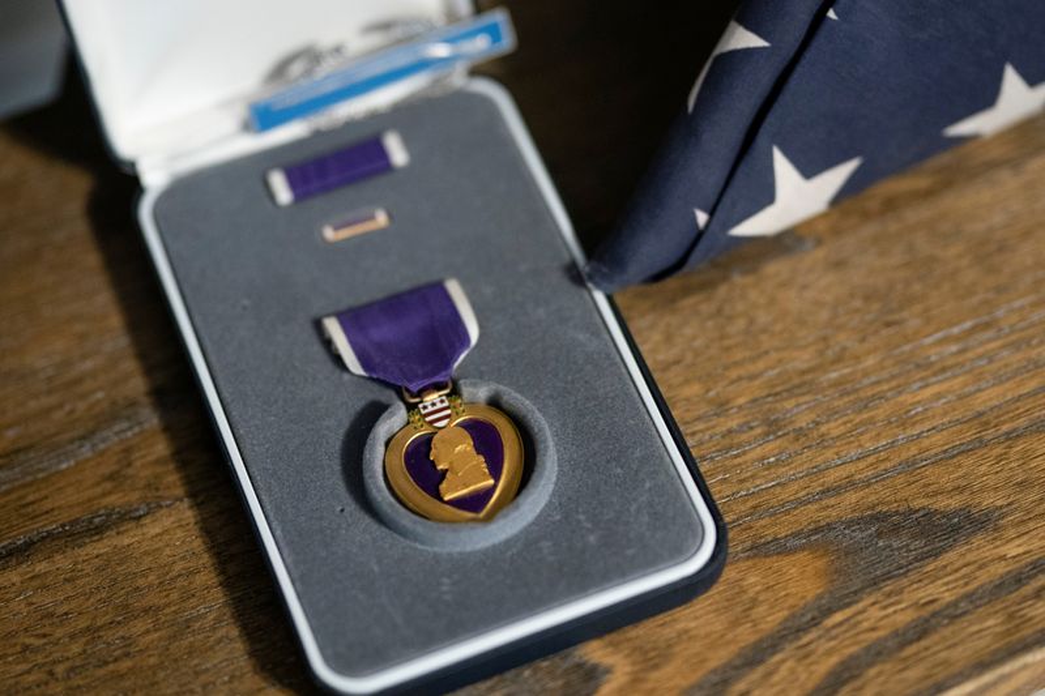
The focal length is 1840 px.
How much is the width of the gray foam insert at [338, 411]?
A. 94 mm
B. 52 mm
A. 94 mm
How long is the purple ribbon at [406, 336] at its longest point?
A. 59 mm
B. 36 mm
B. 36 mm
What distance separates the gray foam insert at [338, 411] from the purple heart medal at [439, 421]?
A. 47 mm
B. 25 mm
B. 25 mm
